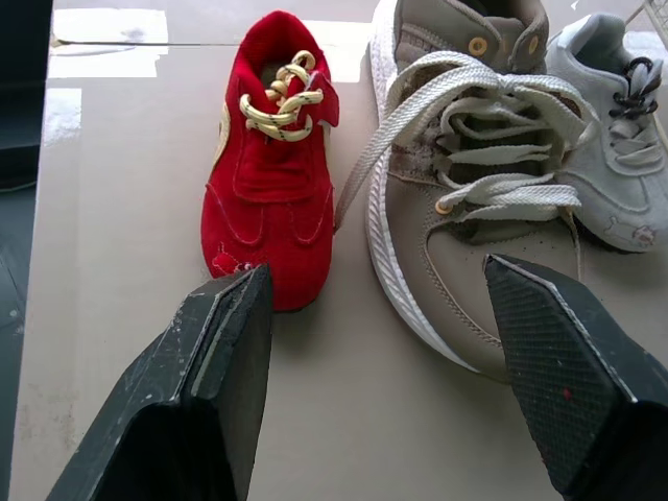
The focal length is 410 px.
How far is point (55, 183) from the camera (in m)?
0.228
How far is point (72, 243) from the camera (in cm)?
21.7
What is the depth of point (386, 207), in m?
0.219
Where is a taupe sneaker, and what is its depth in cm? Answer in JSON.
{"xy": [470, 188], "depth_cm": 19.7}
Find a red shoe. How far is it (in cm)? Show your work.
Location: (273, 167)
Opposite edges: (217, 155), (327, 164)
Apparent span = sqrt((327 - 217)^2 + (164 - 155)^2) = 110 px
Real span ≈ 5.9 cm
Depth = focal length * real span / apparent span = 410 * 5.9 / 110 = 22.0 cm
